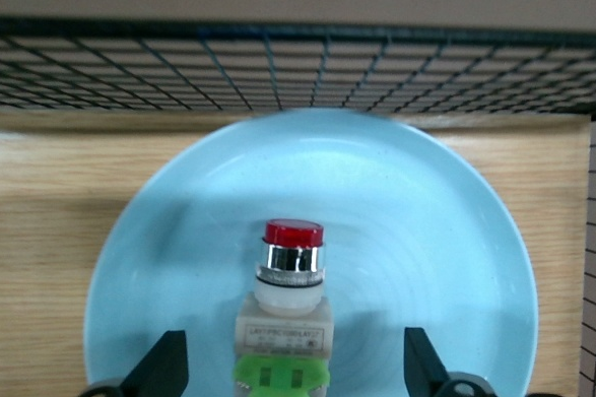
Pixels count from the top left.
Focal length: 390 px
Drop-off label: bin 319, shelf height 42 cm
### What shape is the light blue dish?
Round

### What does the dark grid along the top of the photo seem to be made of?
Metal wire

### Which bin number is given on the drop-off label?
The drop-off label gives bin 319.

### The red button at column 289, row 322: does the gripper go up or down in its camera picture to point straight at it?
Aiming the end effector at the red button at column 289, row 322 requires, in the camera image, a move up.

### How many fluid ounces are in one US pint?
16 fluid ounces

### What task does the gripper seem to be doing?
It seems to be getting ready to pick up the push-button switch, or to have just put it down.

